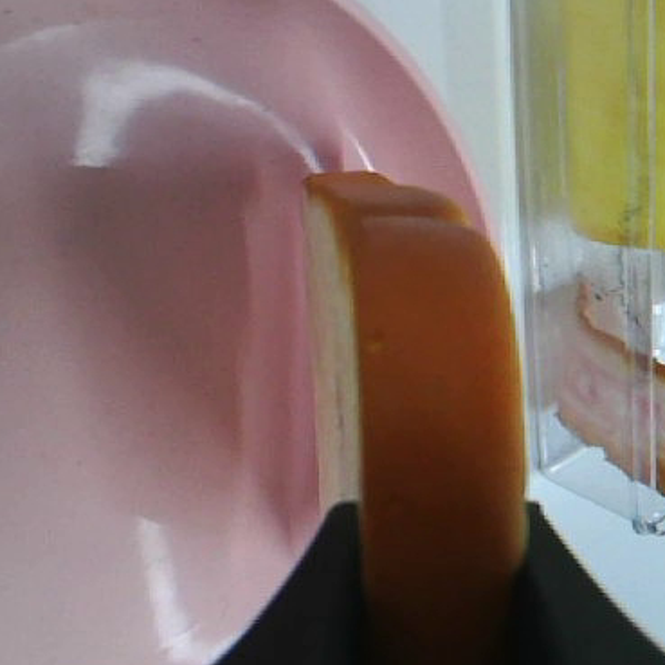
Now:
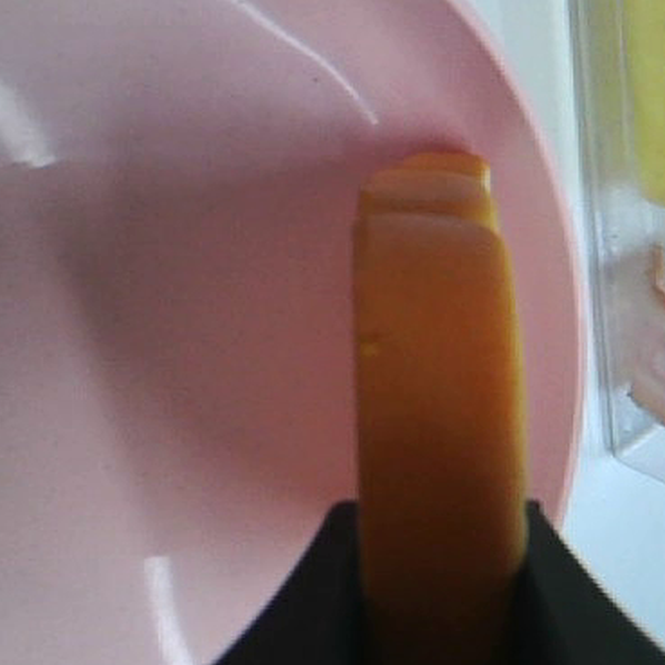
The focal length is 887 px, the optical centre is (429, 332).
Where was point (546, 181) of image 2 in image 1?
[472, 210]
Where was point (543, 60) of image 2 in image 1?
[484, 101]
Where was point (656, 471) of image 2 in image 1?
[581, 484]
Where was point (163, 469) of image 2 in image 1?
[106, 453]
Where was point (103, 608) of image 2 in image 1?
[44, 575]
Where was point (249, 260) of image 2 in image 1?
[195, 268]
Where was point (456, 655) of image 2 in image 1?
moved
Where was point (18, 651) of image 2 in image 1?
out of view
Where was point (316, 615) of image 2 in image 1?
on the gripper
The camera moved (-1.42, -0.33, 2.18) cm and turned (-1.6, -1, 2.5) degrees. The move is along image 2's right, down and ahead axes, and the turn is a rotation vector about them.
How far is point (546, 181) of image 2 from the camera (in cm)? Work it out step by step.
Same point in image 1: (472, 210)
Lens distortion: small
With the camera's turn undone = (472, 210) rotated by (1.6, 1, -2.5) degrees = (482, 182)
Disparity in x = 482 - 546 = -64 px
Pixels from centre = 482 - 429 = 53 px
Depth = (focal length * move right - pixels from centre * move ahead) / disparity = (887 * (-1.42) - 53 * 2.18) / (-64) = (-1259.54 - 115.54) / (-64) = -1375.08 / (-64) = 21.5 cm
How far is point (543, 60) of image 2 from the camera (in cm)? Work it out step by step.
Same point in image 1: (484, 101)
Lens distortion: small
With the camera's turn undone = (484, 101) rotated by (1.6, 1, -2.5) degrees = (489, 72)
Disparity in x = 489 - 543 = -54 px
Pixels from centre = 489 - 429 = 60 px
Depth = (focal length * move right - pixels from centre * move ahead) / disparity = (887 * (-1.42) - 60 * 2.18) / (-54) = (-1259.54 - 130.8) / (-54) = -1390.34 / (-54) = 25.7 cm
